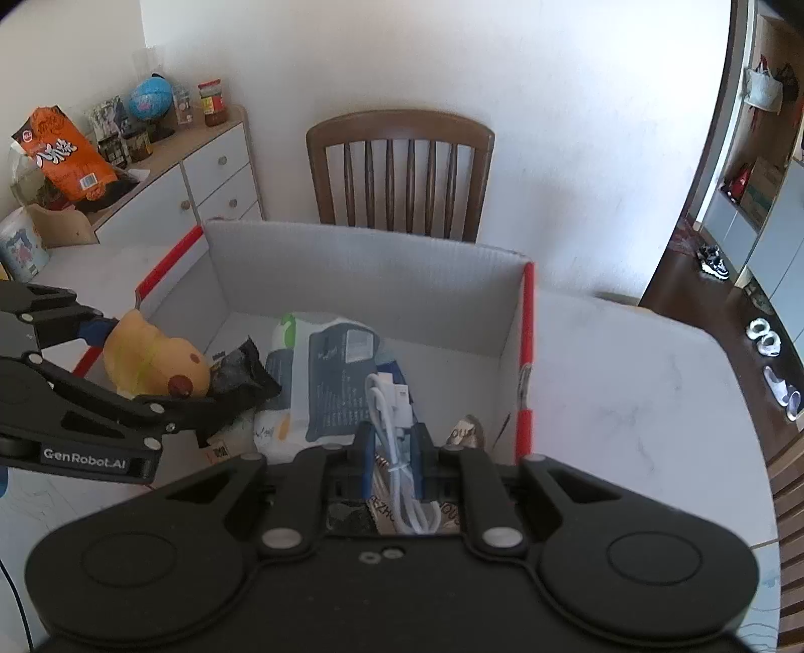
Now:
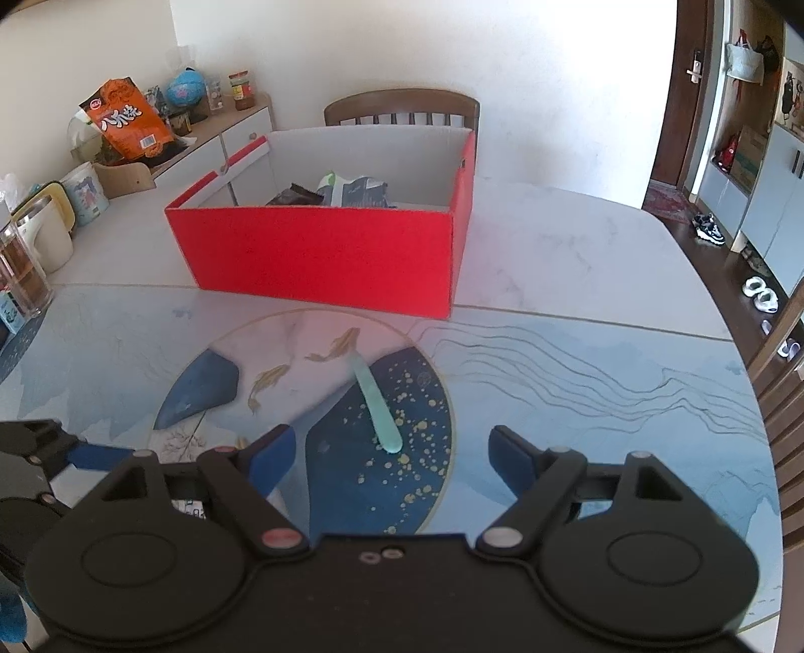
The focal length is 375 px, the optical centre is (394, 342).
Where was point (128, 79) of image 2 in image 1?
[56, 108]
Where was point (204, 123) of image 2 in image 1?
[168, 142]
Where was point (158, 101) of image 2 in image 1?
[117, 115]
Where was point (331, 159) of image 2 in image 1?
[300, 272]
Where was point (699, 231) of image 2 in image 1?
[703, 265]
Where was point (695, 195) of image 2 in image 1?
[699, 223]
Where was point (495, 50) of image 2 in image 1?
[517, 69]
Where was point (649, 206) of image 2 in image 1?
hidden
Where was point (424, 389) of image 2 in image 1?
out of view
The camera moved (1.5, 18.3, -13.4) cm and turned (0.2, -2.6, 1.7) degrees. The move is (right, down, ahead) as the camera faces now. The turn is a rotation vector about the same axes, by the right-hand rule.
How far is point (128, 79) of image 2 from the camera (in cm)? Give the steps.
Same point in image 1: (56, 108)
Lens distortion: too large to triangulate
Depth ≈ 46.0 cm
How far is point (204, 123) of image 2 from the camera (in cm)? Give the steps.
Same point in image 1: (168, 142)
Lens distortion: too large to triangulate
Depth ≈ 95.4 cm
